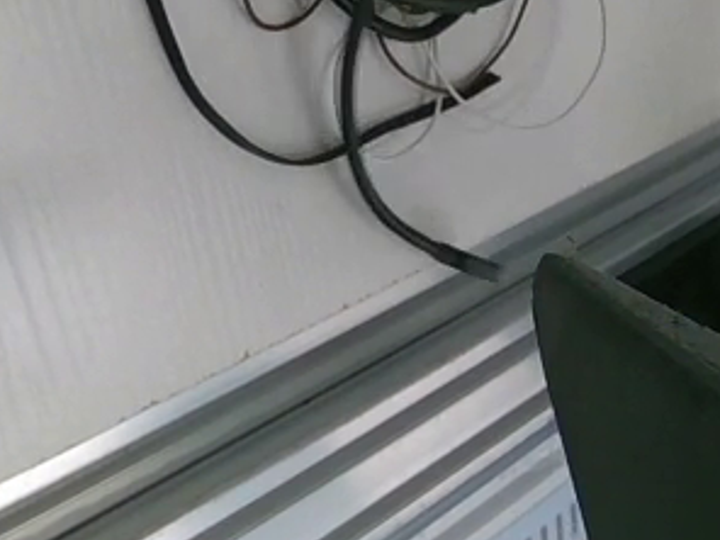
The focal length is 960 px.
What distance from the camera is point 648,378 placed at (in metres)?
0.11

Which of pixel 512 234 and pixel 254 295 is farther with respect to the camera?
pixel 512 234

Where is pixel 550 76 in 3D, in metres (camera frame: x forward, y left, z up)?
(0.402, -0.078, 0.081)

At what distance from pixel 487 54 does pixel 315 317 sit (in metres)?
0.13

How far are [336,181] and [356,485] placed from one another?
0.390 feet

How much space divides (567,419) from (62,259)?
0.581ft

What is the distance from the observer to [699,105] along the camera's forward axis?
493 mm

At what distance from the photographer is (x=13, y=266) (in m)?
0.26

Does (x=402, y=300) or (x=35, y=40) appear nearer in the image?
(x=35, y=40)

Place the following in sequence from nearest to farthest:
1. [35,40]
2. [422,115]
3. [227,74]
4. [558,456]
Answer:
[35,40] < [227,74] < [422,115] < [558,456]

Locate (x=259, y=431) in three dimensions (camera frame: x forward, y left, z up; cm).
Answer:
(33.6, 3.8, -5.7)

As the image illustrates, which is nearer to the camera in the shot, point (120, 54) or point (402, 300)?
point (120, 54)

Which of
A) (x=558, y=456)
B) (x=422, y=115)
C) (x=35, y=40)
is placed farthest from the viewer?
(x=558, y=456)

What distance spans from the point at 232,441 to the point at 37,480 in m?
0.07

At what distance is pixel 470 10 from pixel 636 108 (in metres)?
0.14

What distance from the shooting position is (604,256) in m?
0.46

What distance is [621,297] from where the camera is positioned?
0.12 metres

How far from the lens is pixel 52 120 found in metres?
0.26

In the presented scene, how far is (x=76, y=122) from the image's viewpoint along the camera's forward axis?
0.863ft

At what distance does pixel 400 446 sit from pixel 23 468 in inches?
6.22

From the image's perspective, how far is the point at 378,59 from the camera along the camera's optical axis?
335mm

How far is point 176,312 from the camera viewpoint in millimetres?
299

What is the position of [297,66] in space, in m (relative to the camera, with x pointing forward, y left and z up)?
(0.313, 0.023, 0.068)
